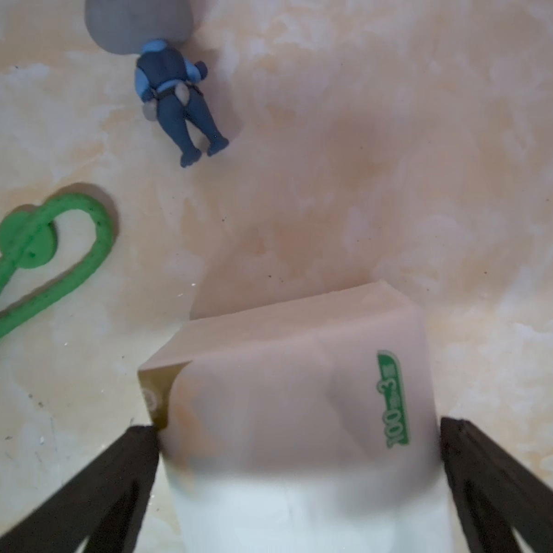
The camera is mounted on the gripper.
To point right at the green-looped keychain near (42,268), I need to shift 11.2 centimetres left and 2.9 centimetres up.
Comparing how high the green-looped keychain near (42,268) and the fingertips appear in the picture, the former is higher.
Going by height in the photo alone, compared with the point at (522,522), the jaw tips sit higher.
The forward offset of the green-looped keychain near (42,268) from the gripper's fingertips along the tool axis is 5.8 centimetres.
